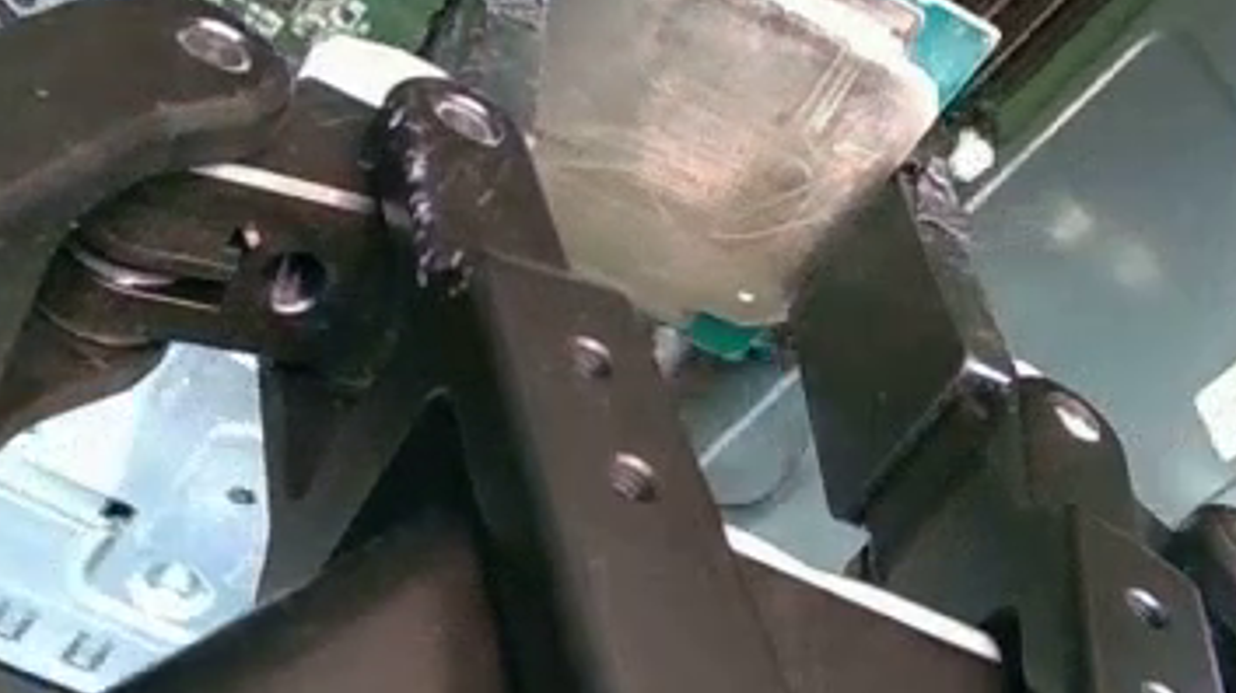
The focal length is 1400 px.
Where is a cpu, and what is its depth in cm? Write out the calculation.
Pixel: (716, 120)
Endpoints: (543, 6), (863, 194)
Size in pixels = sqrt((863 - 543)^2 + (194 - 6)^2) = 371 px
Physical size: about 4.0 cm
Depth = focal length * physical size / size in pixels = 1400 * 4.0 / 371 = 15.1 cm
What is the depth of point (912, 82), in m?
0.142
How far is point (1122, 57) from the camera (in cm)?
31.5
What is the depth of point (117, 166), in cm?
8.9
